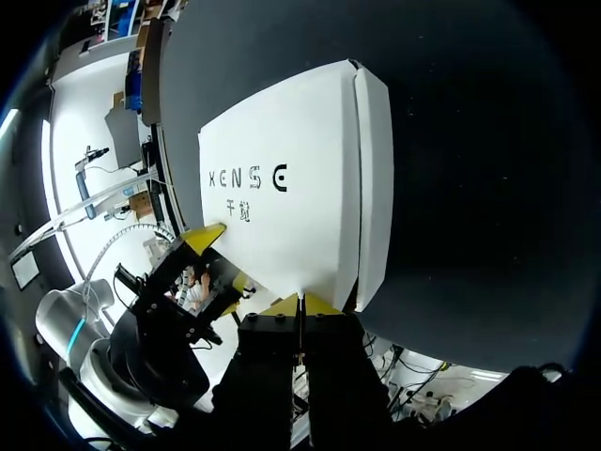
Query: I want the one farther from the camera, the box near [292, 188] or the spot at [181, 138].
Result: The spot at [181, 138].
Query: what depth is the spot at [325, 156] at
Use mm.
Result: 75mm.
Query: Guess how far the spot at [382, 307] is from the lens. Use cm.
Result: 14.8cm.
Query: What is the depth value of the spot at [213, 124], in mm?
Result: 145mm.
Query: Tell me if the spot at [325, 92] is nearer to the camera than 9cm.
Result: Yes.
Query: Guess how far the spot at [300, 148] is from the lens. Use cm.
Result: 8.2cm.
